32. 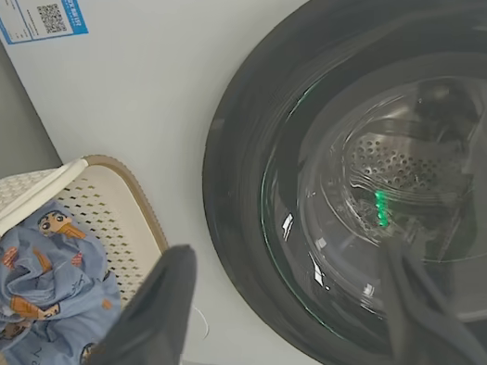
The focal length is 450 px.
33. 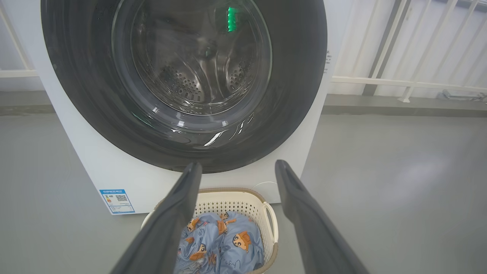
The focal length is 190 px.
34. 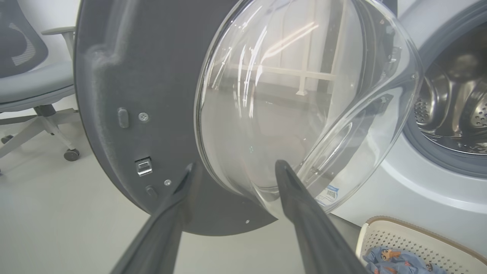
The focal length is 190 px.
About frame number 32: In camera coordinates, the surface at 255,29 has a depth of forty-three centimetres.
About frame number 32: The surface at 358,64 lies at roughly forty-one centimetres from the camera.
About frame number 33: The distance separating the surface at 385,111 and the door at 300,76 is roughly one hundred forty-seven centimetres.
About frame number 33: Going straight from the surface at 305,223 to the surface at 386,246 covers seventy-two centimetres.
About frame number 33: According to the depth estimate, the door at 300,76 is thirty-seven centimetres from the camera.
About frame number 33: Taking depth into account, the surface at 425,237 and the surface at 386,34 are one hundred thirty-three centimetres apart.
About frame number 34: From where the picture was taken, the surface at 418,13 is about thirty-one centimetres away.
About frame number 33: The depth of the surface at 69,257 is forty-nine centimetres.
